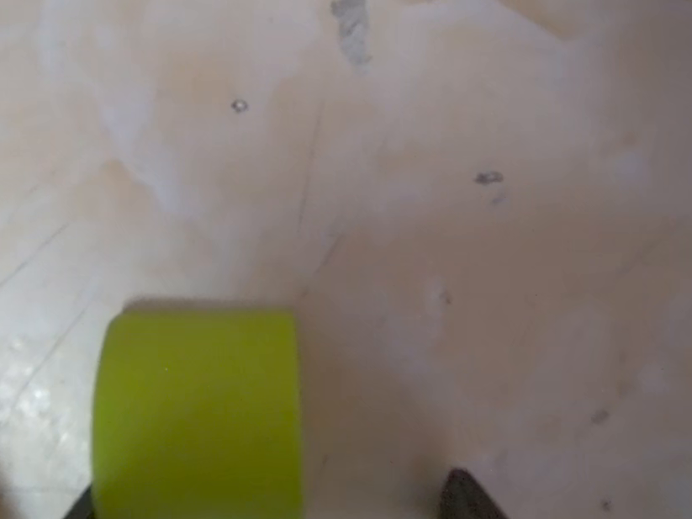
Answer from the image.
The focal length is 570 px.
<question>At what distance from the camera does point <309, 14> appear? No need to be exact. Answer in a sentence.</question>
<answer>I'd estimate 9 cm.</answer>
<question>In this picture, how far from the camera is point <35, 456>? No need to be exact. Tell me briefly.</question>
<answer>Around 10 cm.</answer>
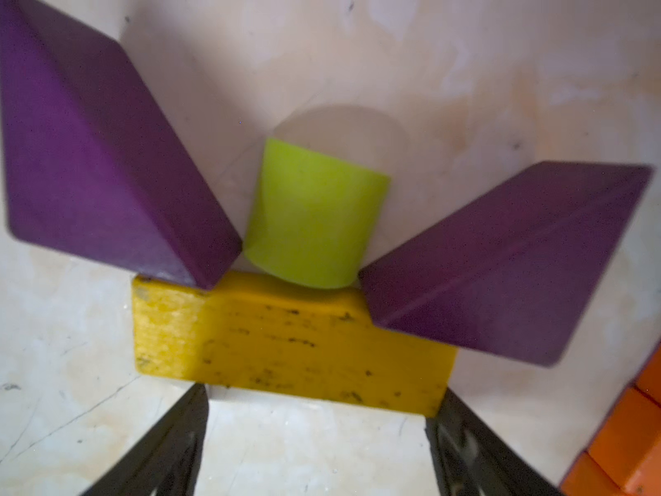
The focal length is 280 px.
<question>At what distance from the camera does point <271, 50> appear? No need to be exact. Answer in a sentence.</question>
<answer>I'd estimate 7 cm.</answer>
<question>In this picture, how far from the camera is point <526, 391>? No need to be exact. Tell me briefly.</question>
<answer>Around 11 cm.</answer>
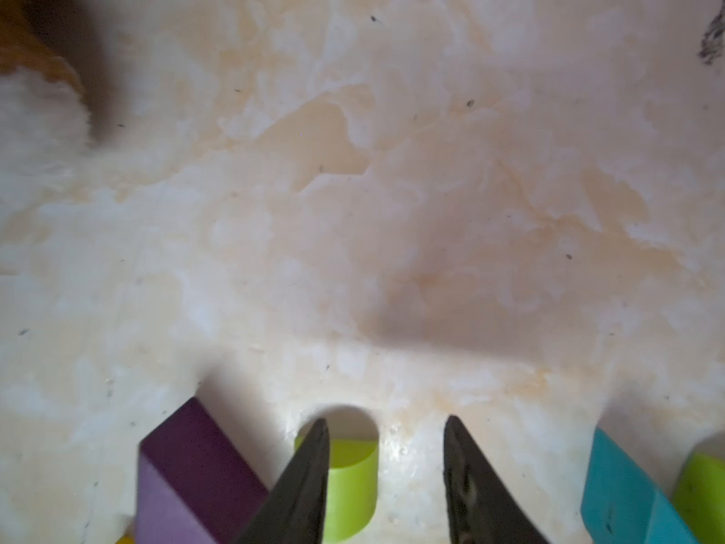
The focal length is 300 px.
<question>At what distance from the camera does point <690, 410> appear? No need to be exact. Answer in a sentence.</question>
<answer>I'd estimate 12 cm.</answer>
<question>In this picture, how far from the camera is point <491, 419>? No need to be exact. Tell me briefly.</question>
<answer>Around 13 cm.</answer>
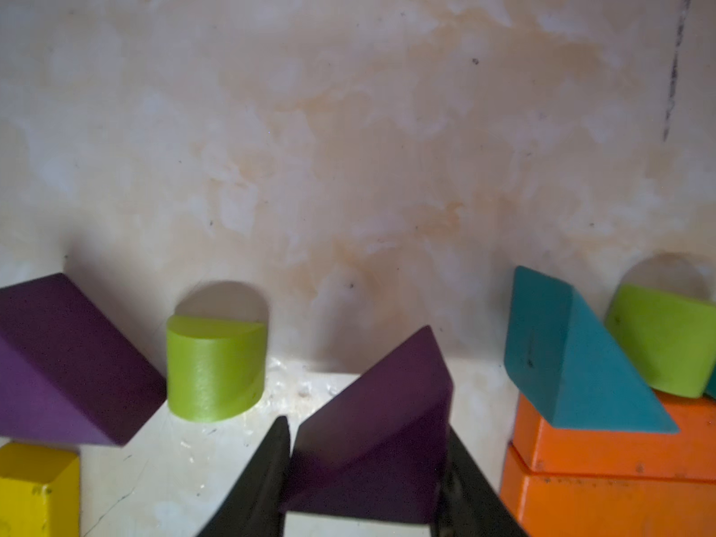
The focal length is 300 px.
<question>At what distance from the camera does point <153, 38> appear? No need to be exact. Answer in a sentence.</question>
<answer>I'd estimate 10 cm.</answer>
<question>In this picture, how far from the camera is point <519, 497>? No need to be exact. Tell me briefly.</question>
<answer>Around 12 cm.</answer>
